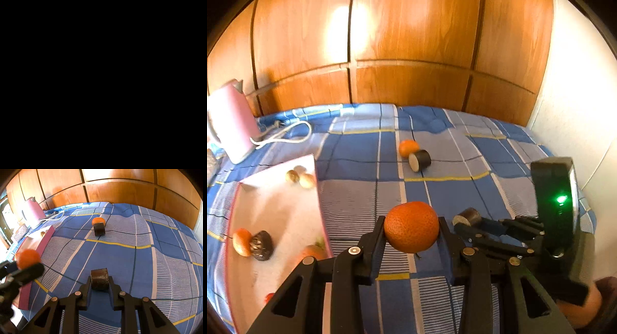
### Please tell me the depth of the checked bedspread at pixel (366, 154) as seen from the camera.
29.9 cm.

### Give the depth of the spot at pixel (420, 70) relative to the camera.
39.9 cm.

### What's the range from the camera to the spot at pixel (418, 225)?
10.0 cm.

